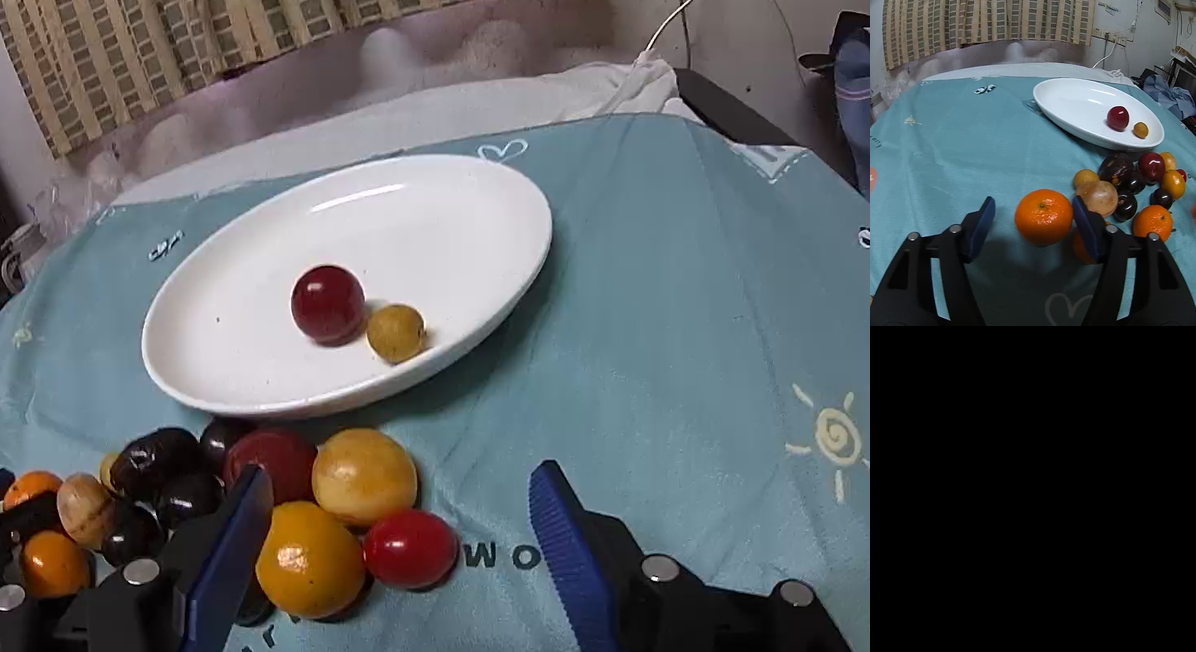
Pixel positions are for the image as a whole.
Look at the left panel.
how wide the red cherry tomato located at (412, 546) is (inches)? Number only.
1.3

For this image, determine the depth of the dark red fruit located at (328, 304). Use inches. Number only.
9.8

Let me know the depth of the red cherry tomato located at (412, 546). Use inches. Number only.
6.0

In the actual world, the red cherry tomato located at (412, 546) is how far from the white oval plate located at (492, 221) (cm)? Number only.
21.8

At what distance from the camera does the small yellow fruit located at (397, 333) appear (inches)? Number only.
8.9

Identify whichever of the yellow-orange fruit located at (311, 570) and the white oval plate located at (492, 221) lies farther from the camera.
white oval plate

